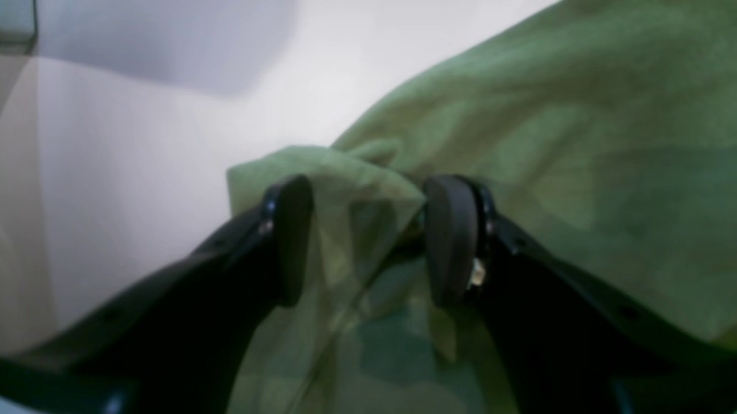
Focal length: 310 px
[request] What's the depth of the t-shirt at pixel x=575, y=114 in this frame?
[reply] Close to 107mm.
[request] what is distance of the table at pixel x=144, y=144 to the camera
[reply] That's 157mm.
[request] How far is the table at pixel x=144, y=144 located from the spot at pixel x=67, y=62?
[reply] About 70mm, straight-line.
[request] Identify the one closer to the camera: the spot at pixel x=215, y=110 or the spot at pixel x=387, y=72.
[reply] It's the spot at pixel x=387, y=72.
